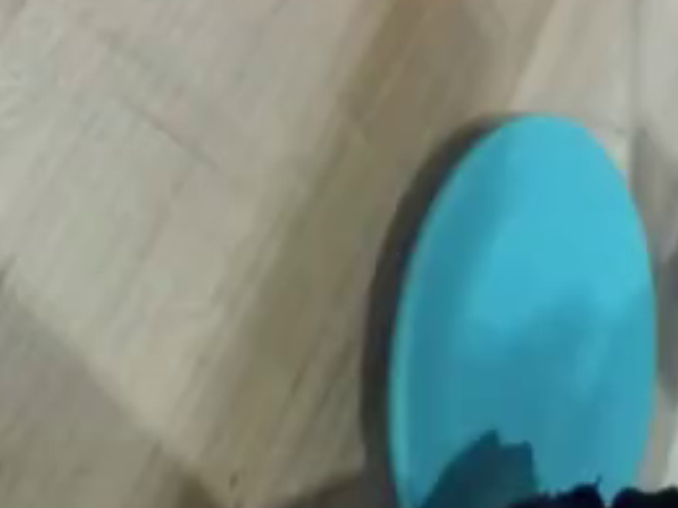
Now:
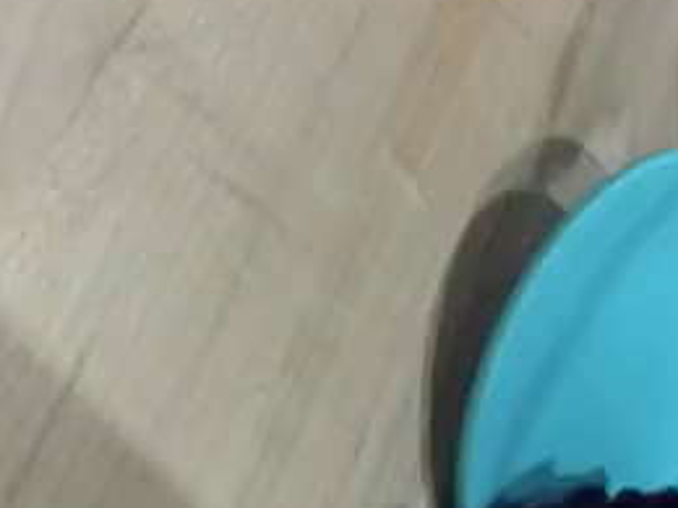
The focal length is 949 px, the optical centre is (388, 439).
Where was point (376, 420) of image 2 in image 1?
[318, 356]
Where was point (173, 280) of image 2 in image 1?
[97, 207]
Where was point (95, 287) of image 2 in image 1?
[15, 209]
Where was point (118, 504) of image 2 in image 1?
[40, 412]
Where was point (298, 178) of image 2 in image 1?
[231, 118]
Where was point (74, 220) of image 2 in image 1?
out of view
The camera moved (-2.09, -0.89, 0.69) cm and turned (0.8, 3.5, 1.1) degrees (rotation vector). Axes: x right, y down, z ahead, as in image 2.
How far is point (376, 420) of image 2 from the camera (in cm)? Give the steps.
In image 1: (318, 356)
Lens distortion: small
With the camera's turn undone = (318, 356) rotated by (-0.8, -3.5, -1.1) degrees = (258, 371)
Shift in x = 258 - 376 = -118 px
Pixels from centre = 258 - 388 = -130 px
Depth = (focal length * move right - pixels from centre * move ahead) / shift = (949 * (-2.09) - (-130) * 0.69) / (-118) = (-1983.41 - (-89.7)) / (-118) = -1893.71 / (-118) = 16.0 cm
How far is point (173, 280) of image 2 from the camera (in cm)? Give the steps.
In image 1: (97, 207)
Lens distortion: small
With the camera's turn undone = (97, 207) rotated by (-0.8, -3.5, -1.1) degrees = (29, 223)
Shift in x = 29 - 173 = -144 px
Pixels from centre = 29 - 388 = -359 px
Depth = (focal length * move right - pixels from centre * move ahead) / shift = (949 * (-2.09) - (-359) * 0.69) / (-144) = (-1983.41 - (-247.71)) / (-144) = -1735.7 / (-144) = 12.1 cm
